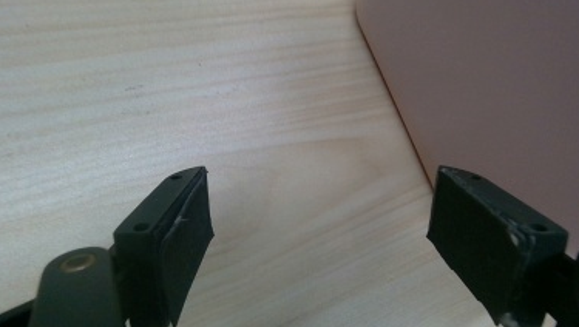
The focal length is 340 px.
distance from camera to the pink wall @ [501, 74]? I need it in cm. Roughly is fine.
11 cm
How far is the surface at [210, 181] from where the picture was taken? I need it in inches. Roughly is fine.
5 in
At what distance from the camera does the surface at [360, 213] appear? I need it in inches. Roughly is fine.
6 in
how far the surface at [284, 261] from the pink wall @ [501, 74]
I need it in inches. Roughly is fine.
4 in
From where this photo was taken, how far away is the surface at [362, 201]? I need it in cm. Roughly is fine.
16 cm
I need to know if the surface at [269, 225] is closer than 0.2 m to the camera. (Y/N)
Y
